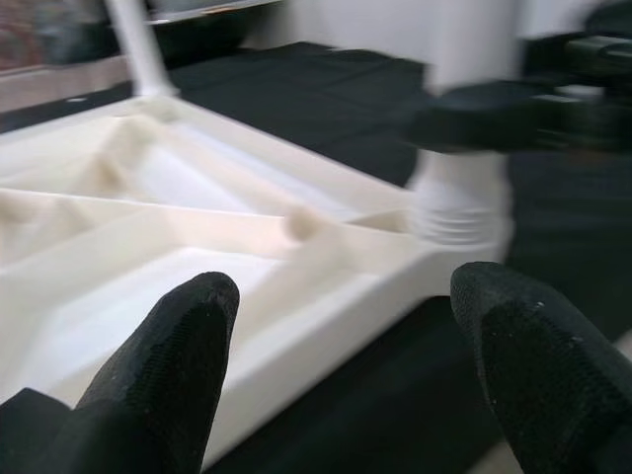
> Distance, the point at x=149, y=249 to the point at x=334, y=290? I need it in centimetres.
About 13.3 cm
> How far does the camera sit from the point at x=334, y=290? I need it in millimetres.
About 206 mm
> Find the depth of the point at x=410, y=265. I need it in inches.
About 7.8 in
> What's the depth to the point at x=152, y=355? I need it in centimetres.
About 6.4 cm
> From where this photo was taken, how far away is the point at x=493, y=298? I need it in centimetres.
About 8.0 cm
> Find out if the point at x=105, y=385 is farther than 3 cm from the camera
Yes
